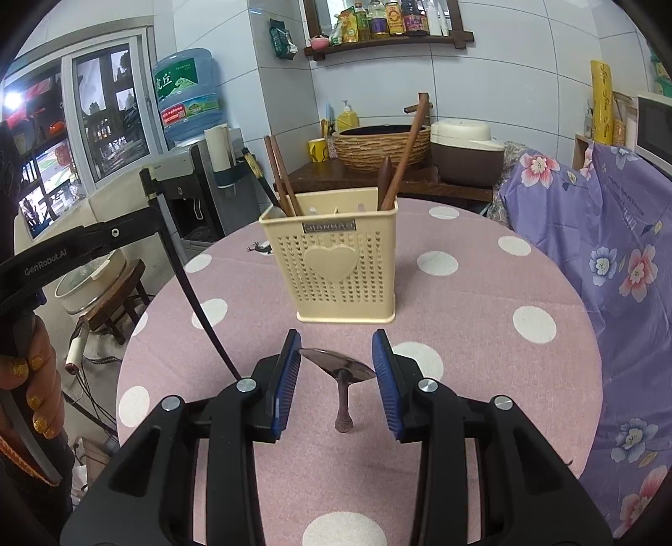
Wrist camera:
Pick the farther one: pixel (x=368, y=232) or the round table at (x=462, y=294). The round table at (x=462, y=294).
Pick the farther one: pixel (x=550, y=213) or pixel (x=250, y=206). Pixel (x=250, y=206).
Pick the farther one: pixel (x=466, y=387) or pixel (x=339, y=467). Pixel (x=466, y=387).
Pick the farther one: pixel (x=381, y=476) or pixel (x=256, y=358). Pixel (x=256, y=358).
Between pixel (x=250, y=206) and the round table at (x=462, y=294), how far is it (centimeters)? Approx. 99.6 cm.
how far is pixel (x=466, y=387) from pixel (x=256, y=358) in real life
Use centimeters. Approx. 25.2 cm.
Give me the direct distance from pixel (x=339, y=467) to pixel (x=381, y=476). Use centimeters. Approx. 4.0 cm.
